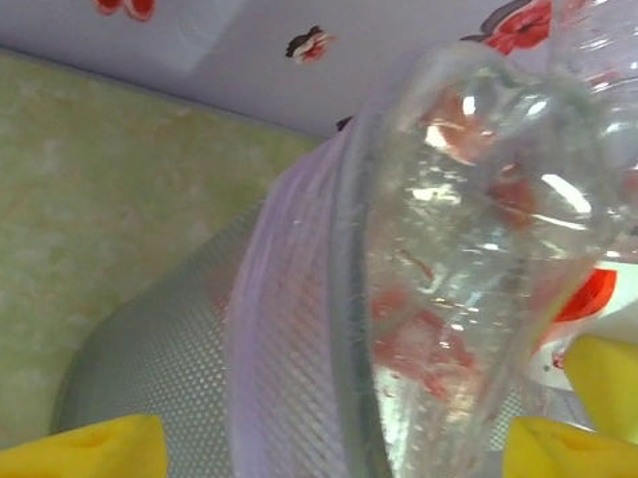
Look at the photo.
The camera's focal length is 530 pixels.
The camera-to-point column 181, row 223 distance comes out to 0.423 m.
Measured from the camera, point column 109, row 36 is 0.399 m away.
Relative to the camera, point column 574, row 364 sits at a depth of 0.178 m.
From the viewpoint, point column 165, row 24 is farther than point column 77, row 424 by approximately 0.118 m.
